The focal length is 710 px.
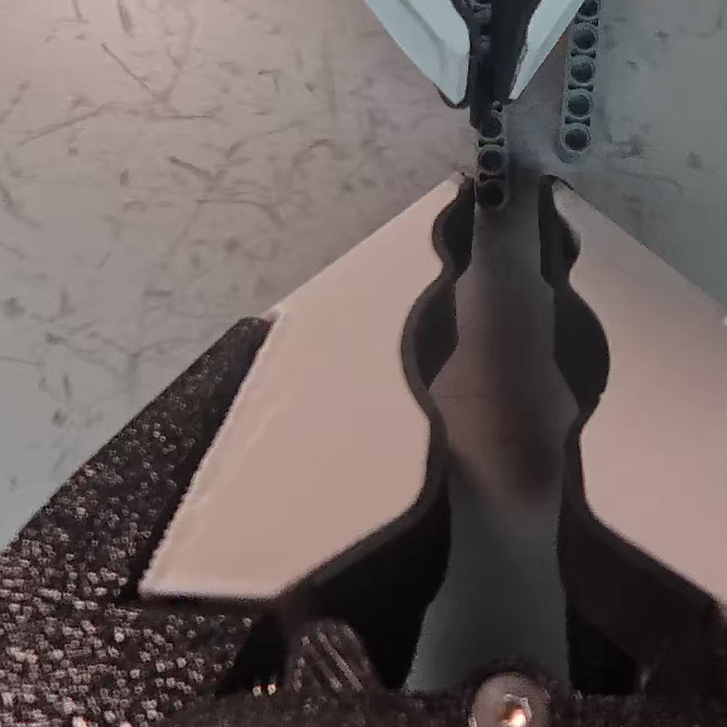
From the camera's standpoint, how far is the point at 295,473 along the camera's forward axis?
0.080 meters

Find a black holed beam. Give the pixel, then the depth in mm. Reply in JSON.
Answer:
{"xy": [490, 158], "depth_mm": 149}

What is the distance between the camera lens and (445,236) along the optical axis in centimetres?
11.8

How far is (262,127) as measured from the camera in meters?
0.164

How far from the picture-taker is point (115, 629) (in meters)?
0.070

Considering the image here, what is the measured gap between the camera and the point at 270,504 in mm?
78

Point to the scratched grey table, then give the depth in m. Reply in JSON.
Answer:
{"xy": [48, 167], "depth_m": 0.173}

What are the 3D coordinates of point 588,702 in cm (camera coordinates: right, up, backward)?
(1.7, -2.5, -5.4)

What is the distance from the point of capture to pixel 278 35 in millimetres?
165

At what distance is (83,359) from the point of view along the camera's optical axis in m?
0.168

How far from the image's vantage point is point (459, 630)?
148 mm

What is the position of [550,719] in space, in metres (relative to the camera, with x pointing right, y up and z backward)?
(0.014, -0.026, -0.054)
